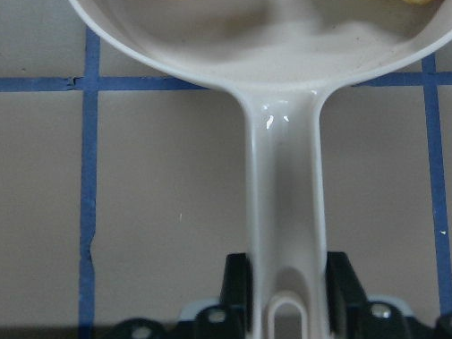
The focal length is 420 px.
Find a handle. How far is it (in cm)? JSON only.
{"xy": [285, 212], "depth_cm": 16.5}
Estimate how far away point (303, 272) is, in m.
0.156
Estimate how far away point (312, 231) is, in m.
0.160
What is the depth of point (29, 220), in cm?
29.2
